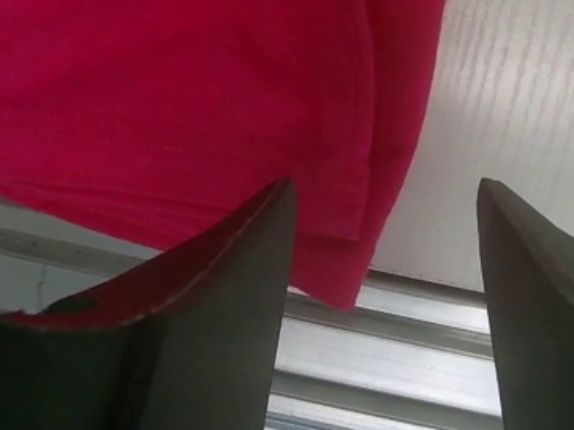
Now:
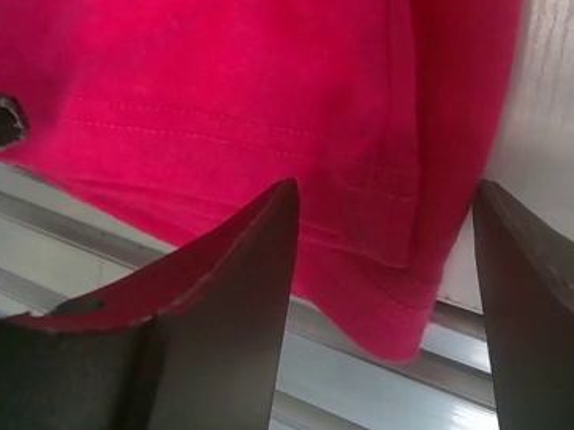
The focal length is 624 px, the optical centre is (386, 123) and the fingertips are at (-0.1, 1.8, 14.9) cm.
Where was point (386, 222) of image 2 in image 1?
[344, 212]
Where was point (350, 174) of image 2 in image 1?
[312, 177]
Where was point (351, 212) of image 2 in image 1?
[307, 205]
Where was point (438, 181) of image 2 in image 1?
[379, 181]
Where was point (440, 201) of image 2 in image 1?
[380, 196]
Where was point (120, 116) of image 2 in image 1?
[98, 130]
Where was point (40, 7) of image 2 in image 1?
[2, 30]
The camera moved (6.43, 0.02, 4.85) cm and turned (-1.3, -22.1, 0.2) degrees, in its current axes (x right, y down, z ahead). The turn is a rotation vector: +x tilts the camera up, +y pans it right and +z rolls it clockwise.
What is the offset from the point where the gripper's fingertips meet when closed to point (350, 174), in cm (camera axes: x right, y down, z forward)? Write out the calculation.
Match in image 1: (312, 177)
Lens distortion: small
Without the rotation = (312, 177) rotated by (1.3, 22.1, -0.2) degrees = (557, 164)
Disparity in x = 557 - 350 = 207 px
Pixels from centre = 557 - 386 = 171 px
Depth = (focal length * move right - pixels from centre * move ahead) / disparity = (624 * 6.43 - 171 * 4.85) / 207 = (4012.32 - 829.35) / 207 = 3182.97 / 207 = 15.4 cm
Right of the camera = (x - centre x) * depth / focal length = (350 - 386) * 15.4 / 624 = -0.9 cm
Down from the camera = (y - centre y) * depth / focal length = (174 - 123) * 15.4 / 624 = 1.3 cm
Offset = (right, down, depth) - fingertips = (-0.9, 1.3, 15.4) - (-0.1, 1.8, 14.9) = (-0.8, -0.5, 0.5) cm
Between the fingers? maybe
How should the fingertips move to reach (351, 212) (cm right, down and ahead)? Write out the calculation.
Match in image 1: (307, 205)
Lens distortion: small
Without the rotation = (307, 205) rotated by (1.3, 22.1, -0.2) degrees = (552, 192)
Disparity in x = 552 - 351 = 201 px
Pixels from centre = 552 - 386 = 166 px
Depth = (focal length * move right - pixels from centre * move ahead) / disparity = (624 * 6.43 - 166 * 4.85) / 201 = (4012.32 - 805.1) / 201 = 3207.22 / 201 = 16.0 cm
Right of the camera = (x - centre x) * depth / focal length = (351 - 386) * 16.0 / 624 = -0.9 cm
Down from the camera = (y - centre y) * depth / focal length = (212 - 123) * 16.0 / 624 = 2.3 cm
Offset = (right, down, depth) - fingertips = (-0.9, 2.3, 16.0) - (-0.1, 1.8, 14.9) = (-0.8, 0.5, 1.1) cm
Between the fingers? maybe
